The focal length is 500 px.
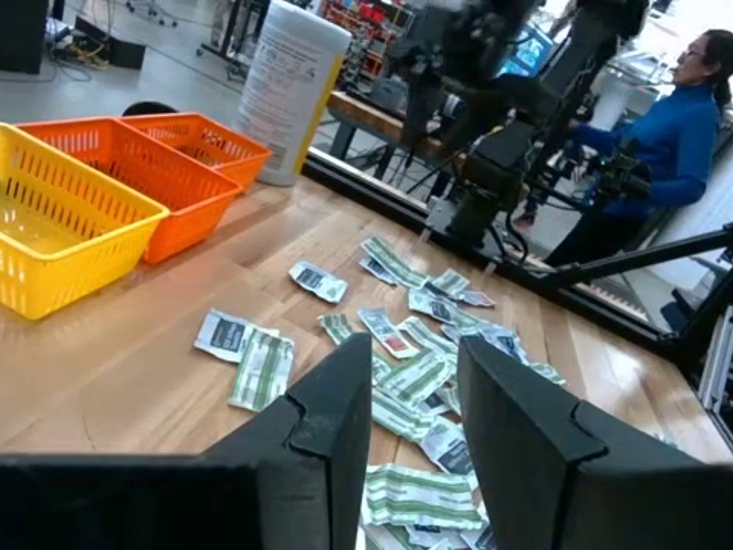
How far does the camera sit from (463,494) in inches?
12.41

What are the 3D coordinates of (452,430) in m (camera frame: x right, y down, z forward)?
(0.065, 0.117, 0.369)

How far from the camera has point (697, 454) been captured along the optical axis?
50.7 centimetres

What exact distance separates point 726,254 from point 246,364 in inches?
28.08

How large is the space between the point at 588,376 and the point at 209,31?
18.787 feet

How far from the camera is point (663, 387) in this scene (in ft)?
2.071

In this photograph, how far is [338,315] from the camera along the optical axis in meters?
0.448

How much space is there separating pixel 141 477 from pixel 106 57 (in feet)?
16.075

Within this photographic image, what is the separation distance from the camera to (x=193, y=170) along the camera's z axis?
46.6 cm

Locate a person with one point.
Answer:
(671,124)

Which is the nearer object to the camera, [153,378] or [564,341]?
[153,378]

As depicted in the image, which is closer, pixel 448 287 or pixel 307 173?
pixel 448 287

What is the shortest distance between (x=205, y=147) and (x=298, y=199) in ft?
0.443

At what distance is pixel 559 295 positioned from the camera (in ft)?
2.429

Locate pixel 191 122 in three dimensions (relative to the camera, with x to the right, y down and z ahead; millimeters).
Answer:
(-210, -182, 596)

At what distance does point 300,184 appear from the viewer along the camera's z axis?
739 mm

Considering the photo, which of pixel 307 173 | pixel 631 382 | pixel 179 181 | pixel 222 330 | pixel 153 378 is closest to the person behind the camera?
pixel 153 378

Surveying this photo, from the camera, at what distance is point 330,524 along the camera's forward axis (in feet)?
0.197
